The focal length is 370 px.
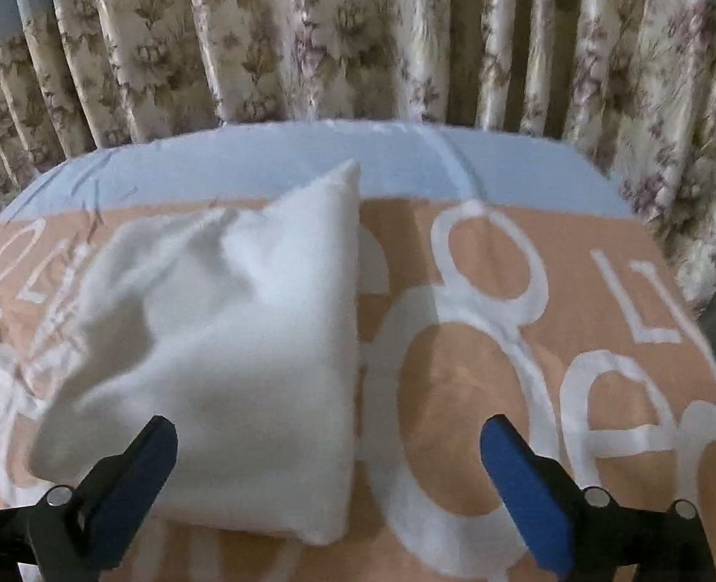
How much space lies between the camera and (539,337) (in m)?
0.237

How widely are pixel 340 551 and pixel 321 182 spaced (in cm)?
25.4

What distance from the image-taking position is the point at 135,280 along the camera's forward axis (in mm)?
204

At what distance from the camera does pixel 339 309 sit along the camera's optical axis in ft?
0.638

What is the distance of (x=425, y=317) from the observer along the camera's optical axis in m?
0.253

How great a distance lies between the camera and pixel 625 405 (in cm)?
19.2

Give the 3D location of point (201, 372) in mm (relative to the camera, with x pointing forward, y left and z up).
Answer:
(178, 81, -42)

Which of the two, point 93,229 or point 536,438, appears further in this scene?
point 93,229

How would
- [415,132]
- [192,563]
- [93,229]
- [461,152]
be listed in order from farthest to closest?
[415,132], [461,152], [93,229], [192,563]

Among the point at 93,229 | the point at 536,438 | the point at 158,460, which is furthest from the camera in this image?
the point at 93,229

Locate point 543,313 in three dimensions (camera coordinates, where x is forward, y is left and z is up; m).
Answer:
(0.253, -0.139, -0.015)

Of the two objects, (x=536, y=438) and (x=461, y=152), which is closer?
(x=536, y=438)

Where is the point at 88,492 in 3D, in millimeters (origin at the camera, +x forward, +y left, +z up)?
(57, 59, -44)

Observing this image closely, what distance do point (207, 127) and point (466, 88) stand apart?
610mm

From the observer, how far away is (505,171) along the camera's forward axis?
41.5 centimetres

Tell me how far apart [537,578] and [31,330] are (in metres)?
0.429

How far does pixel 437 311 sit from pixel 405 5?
598 mm

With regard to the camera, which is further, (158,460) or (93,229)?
(93,229)

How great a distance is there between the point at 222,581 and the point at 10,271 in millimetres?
464

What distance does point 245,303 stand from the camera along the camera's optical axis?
0.696ft

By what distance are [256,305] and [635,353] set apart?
10.76 inches

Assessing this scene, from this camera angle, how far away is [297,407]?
168mm

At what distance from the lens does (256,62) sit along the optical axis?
674mm
